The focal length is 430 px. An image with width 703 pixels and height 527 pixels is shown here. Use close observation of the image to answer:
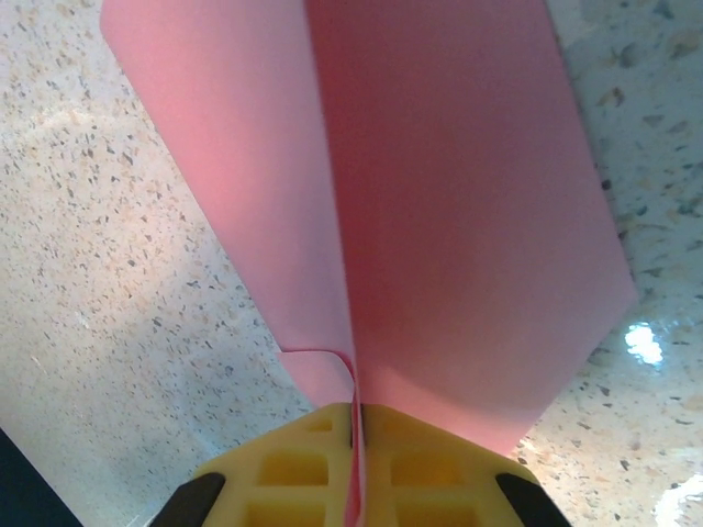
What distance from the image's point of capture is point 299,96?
0.289 feet

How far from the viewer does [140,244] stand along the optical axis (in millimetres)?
150

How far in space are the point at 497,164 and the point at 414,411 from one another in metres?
0.066

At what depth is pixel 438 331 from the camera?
9.5 cm

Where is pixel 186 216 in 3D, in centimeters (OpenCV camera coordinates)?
(-5.0, -1.5, 12.9)

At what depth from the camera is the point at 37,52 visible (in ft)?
0.427

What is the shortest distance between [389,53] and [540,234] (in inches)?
1.61

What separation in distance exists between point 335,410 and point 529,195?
5.4cm

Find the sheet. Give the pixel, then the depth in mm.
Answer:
[439,220], 83 mm

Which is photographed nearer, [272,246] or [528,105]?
[528,105]

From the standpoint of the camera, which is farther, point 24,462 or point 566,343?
point 24,462

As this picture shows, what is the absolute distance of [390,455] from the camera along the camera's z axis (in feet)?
0.225

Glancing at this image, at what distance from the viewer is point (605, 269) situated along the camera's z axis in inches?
2.84

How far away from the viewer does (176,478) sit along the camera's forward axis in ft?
0.819

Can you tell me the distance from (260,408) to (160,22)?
12.5 cm

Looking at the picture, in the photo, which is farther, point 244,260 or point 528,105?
point 244,260

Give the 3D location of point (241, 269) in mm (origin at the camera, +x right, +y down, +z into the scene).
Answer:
(-32, 0, 124)

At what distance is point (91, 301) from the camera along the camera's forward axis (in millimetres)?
196
